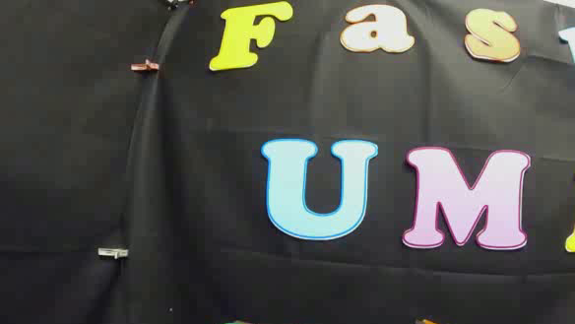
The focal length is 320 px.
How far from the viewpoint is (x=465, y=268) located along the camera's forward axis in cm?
75.2

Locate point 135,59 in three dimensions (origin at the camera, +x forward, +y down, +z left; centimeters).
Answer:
(113.4, -47.7, 62.0)

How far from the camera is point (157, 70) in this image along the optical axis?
119.7 centimetres

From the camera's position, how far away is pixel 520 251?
0.705 m

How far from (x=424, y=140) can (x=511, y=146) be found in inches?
10.52

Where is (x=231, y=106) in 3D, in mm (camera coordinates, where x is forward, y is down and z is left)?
(1068, -214, 191)

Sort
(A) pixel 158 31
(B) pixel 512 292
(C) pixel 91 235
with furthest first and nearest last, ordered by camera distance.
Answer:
1. (A) pixel 158 31
2. (C) pixel 91 235
3. (B) pixel 512 292

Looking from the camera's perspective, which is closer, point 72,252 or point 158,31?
point 72,252

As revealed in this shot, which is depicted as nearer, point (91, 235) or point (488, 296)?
point (488, 296)

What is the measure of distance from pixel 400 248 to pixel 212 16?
4.039 ft

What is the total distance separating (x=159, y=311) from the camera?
0.973m

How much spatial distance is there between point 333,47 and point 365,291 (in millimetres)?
876

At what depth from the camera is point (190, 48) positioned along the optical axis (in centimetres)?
119.4

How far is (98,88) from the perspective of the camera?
0.973 m

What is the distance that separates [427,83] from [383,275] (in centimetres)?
66.6

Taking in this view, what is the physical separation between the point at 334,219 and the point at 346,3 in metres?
0.862

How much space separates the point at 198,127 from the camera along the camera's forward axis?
3.589 feet

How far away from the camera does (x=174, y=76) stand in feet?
3.885

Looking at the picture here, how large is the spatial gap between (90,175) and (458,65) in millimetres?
1232

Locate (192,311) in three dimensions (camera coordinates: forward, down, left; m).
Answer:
(0.983, 0.581, 0.354)

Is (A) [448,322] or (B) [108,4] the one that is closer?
(A) [448,322]

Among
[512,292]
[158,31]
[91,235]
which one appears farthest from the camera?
[158,31]

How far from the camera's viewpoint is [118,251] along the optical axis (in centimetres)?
95.6
